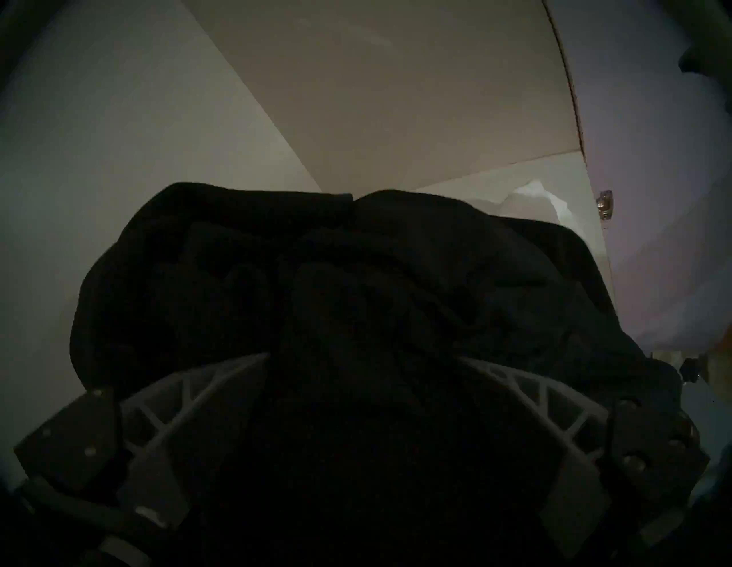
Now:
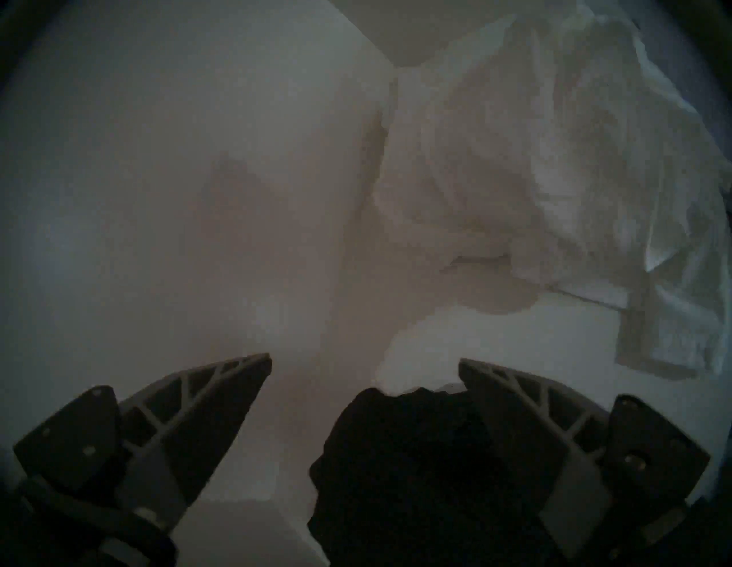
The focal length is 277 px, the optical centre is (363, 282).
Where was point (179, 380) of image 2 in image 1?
on the gripper
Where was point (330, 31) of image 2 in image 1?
[260, 157]
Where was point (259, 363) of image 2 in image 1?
on the gripper
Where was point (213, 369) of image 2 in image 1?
on the gripper
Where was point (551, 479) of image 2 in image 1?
on the gripper
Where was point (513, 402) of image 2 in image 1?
on the gripper
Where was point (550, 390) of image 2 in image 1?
on the gripper
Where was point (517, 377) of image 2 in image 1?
on the gripper
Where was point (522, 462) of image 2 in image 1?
on the gripper
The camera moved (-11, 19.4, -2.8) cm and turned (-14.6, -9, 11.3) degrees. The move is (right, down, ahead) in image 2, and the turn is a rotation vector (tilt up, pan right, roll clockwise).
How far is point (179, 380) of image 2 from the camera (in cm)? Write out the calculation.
Match in image 1: it moves with the camera, so can't triangulate
Depth ≈ 7.6 cm
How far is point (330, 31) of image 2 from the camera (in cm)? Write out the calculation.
Match in image 1: (260, 157)
Lens distortion: too large to triangulate
Depth ≈ 51.1 cm
